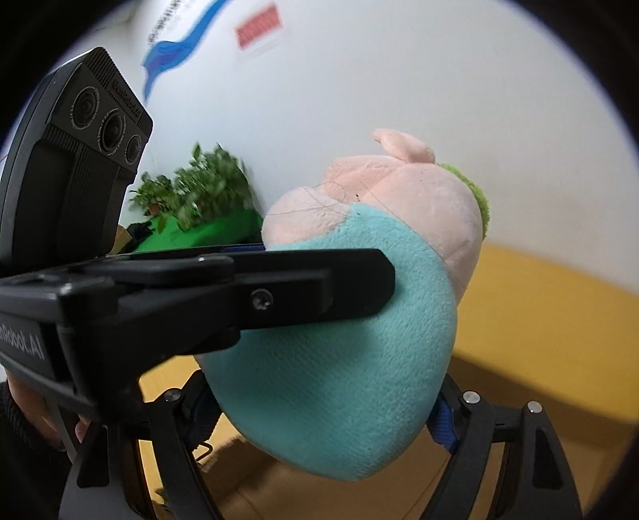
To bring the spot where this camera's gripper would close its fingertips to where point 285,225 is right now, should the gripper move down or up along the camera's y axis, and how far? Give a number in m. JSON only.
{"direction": "up", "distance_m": 0.055}

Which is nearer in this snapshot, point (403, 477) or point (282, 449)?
point (282, 449)

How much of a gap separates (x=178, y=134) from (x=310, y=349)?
1541 mm

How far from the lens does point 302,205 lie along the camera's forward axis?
0.288 feet

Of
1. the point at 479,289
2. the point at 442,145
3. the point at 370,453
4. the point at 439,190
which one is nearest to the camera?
the point at 370,453

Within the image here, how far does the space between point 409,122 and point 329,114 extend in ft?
0.731

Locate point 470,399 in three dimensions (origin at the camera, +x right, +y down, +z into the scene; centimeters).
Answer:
(5.5, 4.5, 6.9)

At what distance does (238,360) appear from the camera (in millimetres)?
71

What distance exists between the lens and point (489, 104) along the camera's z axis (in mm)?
296

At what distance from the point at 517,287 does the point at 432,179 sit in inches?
14.93

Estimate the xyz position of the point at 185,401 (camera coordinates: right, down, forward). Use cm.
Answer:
(-4.9, 4.5, 7.1)

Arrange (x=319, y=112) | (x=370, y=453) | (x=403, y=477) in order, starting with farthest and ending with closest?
(x=319, y=112), (x=403, y=477), (x=370, y=453)

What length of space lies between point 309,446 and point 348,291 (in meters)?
0.053

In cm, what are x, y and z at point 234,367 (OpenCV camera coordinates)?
(-2.7, 2.9, 7.1)

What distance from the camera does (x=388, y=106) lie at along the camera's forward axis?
1.440ft

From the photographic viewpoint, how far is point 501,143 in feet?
1.078

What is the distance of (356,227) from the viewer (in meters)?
0.081

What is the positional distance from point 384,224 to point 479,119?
47.9 cm

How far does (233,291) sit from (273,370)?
0.103 ft

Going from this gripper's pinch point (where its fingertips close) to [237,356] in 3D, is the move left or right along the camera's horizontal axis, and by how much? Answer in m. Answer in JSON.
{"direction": "left", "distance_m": 0.027}

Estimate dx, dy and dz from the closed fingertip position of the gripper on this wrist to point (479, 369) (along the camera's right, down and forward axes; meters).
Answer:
(0.191, 0.076, 0.108)

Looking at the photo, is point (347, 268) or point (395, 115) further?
point (395, 115)

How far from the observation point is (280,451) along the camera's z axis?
7.0 centimetres

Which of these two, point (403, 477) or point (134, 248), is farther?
point (134, 248)

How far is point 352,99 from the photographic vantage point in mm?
480

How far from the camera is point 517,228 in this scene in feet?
1.279

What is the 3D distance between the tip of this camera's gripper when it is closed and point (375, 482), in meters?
0.165
